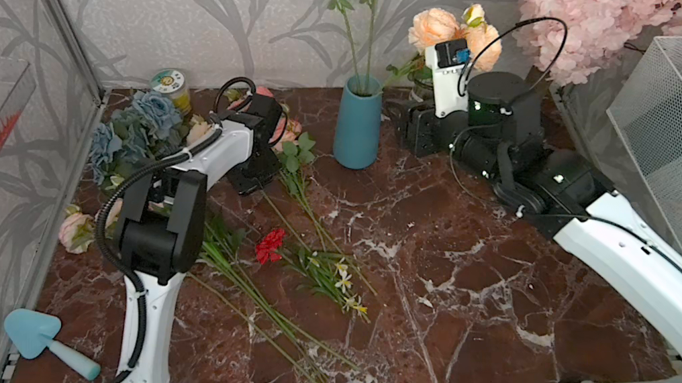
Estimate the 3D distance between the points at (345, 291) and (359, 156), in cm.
30.6
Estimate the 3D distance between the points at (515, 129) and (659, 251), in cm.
16.3
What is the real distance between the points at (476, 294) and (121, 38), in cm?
93.6
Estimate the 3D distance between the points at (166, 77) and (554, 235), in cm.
90.3
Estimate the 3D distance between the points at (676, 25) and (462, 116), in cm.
50.3
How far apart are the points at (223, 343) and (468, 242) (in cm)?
49.8
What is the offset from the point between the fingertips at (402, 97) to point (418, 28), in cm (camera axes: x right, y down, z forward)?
3.1, -10.8, 3.8
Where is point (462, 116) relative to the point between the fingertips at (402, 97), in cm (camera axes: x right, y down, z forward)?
5.3, 3.1, -11.0
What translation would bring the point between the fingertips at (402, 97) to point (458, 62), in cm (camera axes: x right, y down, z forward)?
4.4, -3.3, -12.2
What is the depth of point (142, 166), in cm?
60.8
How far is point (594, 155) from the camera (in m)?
1.16
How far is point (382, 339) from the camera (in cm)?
85.2
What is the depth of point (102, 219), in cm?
53.9
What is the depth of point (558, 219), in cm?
48.0
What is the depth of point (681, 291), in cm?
42.6
